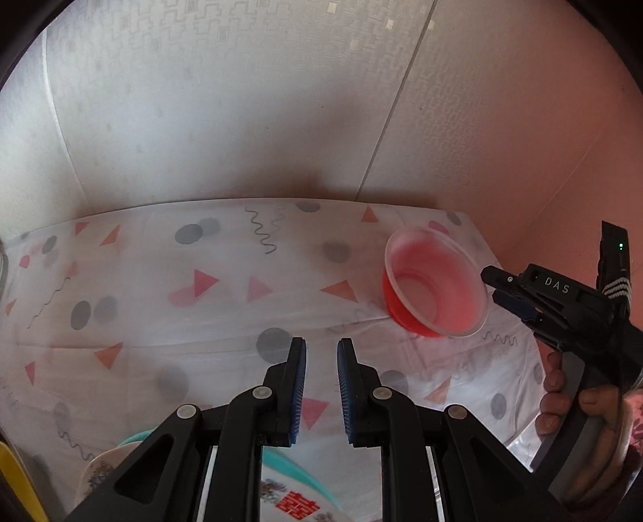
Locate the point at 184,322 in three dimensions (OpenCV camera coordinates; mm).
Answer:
(-113, 35, 183)

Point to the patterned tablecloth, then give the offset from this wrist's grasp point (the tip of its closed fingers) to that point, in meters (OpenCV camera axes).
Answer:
[201,341], offset (-0.095, 0.014, 0.048)

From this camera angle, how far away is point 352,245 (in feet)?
0.87

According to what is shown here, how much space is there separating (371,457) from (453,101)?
1.355 feet

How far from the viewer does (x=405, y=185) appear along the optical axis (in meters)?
0.36

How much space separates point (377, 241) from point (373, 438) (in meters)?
0.23

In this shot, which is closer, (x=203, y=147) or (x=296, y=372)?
(x=296, y=372)

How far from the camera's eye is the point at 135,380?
0.15 meters

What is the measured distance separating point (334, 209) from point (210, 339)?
0.658ft

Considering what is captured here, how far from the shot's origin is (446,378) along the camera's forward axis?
0.20 metres

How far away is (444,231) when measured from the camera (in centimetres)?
31.6

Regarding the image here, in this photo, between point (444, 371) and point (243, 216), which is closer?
point (444, 371)

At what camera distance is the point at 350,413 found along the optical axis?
7.3cm

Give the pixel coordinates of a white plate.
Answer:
(297, 502)

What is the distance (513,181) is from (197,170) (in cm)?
61.5

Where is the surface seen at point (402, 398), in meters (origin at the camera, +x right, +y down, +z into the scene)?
(0.029, 0.041, 0.075)

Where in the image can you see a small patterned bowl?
(101, 470)

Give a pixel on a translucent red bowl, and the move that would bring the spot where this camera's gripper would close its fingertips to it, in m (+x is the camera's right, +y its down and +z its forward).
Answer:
(434, 281), offset (0.128, -0.034, 0.124)

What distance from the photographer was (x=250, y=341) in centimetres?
18.8

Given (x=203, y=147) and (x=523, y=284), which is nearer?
(x=523, y=284)

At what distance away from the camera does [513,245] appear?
71.2cm
